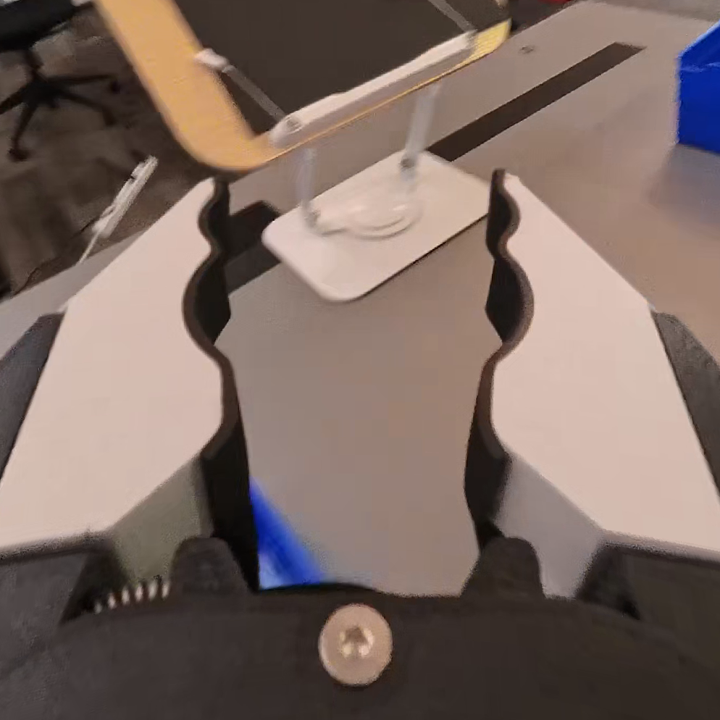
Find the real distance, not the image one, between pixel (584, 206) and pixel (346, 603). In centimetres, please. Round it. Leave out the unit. 59
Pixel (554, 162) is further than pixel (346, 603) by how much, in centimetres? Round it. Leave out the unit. 57
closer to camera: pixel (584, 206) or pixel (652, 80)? pixel (584, 206)
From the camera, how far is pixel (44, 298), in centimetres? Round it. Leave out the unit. 63
